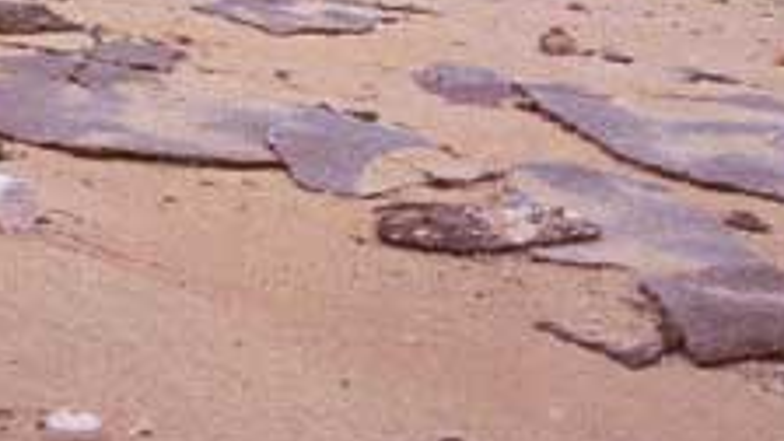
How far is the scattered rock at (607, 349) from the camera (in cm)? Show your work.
Edges: (537, 331), (672, 347)
True span: about 35.0 cm
Apparent span = sqrt((672 - 537)^2 + (347 - 331)^2) = 136 px
Focal length: about 1820 px
Distance from the camera = focal length * true span / apparent span = 1820 * 35.0 / 136 = 468.4 cm
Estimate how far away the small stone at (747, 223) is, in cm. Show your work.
Edges: (726, 215), (771, 228)
True span: about 15.4 cm
Apparent span = sqrt((771 - 726)^2 + (228 - 215)^2) = 47 px
Distance from the camera = focal length * true span / apparent span = 1820 * 15.4 / 47 = 596.3 cm
